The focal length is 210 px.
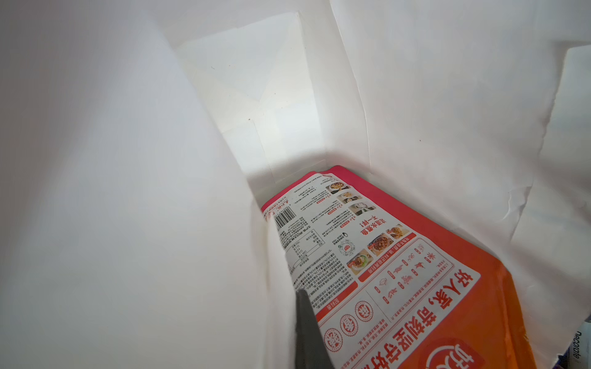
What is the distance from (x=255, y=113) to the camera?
219mm

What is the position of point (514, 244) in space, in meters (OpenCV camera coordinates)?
(0.166, 0.043, 0.155)

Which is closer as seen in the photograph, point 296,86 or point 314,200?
point 296,86

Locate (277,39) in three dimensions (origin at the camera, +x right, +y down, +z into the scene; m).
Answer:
(-0.014, -0.119, 0.184)

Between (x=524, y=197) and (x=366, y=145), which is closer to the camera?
(x=524, y=197)

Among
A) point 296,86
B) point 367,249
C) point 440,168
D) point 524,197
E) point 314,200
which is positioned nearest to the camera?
point 524,197

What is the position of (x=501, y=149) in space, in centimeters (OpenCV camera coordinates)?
(13.2, -2.0, 13.1)

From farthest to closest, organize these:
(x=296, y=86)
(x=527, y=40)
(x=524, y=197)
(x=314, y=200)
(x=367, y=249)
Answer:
1. (x=314, y=200)
2. (x=296, y=86)
3. (x=367, y=249)
4. (x=524, y=197)
5. (x=527, y=40)

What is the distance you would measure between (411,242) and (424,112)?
0.109 meters

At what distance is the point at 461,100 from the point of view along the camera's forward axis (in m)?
0.131

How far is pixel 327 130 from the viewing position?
0.250 metres

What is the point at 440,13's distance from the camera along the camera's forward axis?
112 millimetres

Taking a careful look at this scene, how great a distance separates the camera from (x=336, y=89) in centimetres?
19.5

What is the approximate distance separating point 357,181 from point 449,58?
0.144 m

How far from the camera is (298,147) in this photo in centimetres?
26.7

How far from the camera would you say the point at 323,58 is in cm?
18.3

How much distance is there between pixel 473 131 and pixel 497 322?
5.29 inches

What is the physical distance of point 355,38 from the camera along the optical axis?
15.1cm

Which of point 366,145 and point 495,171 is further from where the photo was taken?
point 366,145

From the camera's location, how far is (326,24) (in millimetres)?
159

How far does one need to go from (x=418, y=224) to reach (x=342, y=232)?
0.072 metres

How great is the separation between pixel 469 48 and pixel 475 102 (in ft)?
0.100
